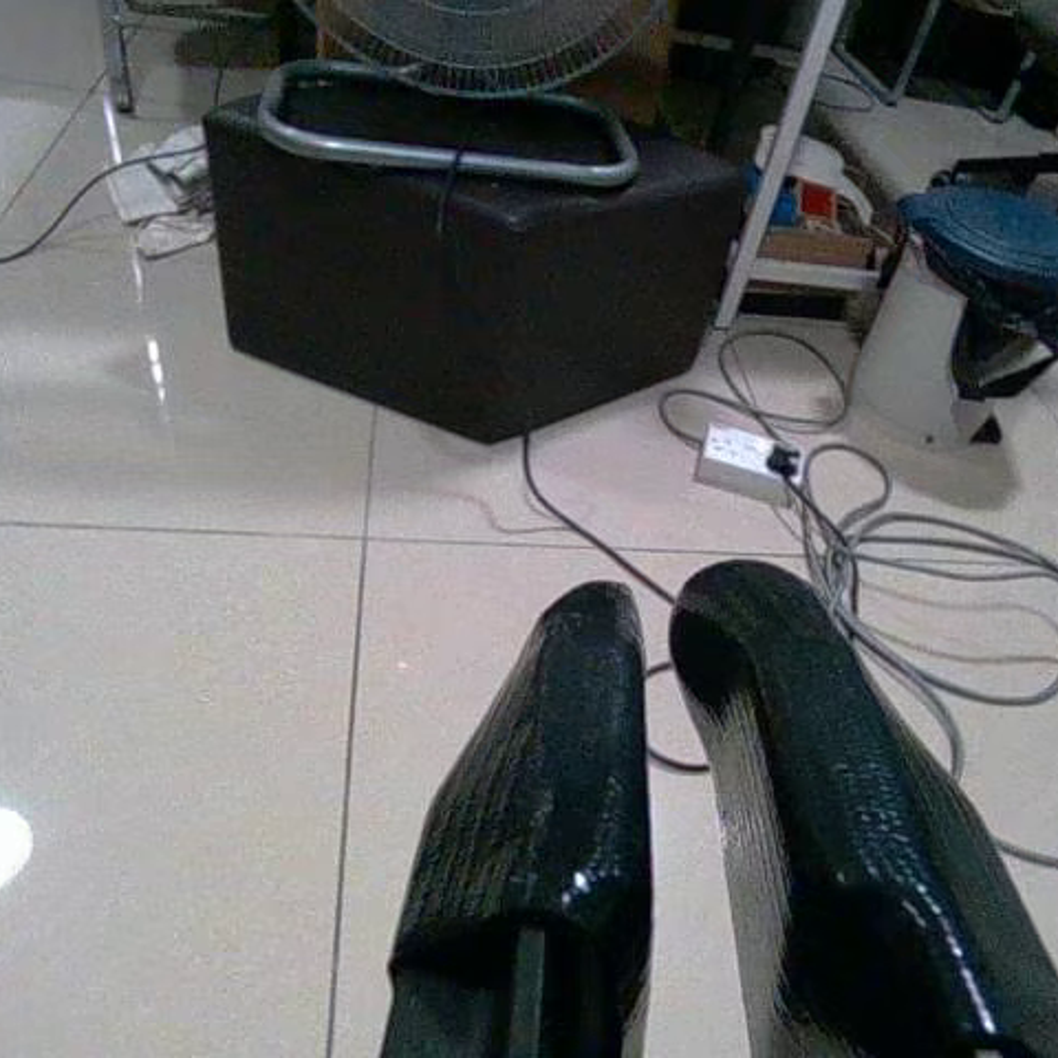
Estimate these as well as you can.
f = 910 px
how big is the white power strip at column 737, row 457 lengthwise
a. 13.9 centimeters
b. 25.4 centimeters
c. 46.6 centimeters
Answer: a. 13.9 centimeters
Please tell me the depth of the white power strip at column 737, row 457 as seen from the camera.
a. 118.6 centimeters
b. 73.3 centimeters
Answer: a. 118.6 centimeters
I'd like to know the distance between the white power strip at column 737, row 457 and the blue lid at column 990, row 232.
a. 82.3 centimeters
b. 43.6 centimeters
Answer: b. 43.6 centimeters
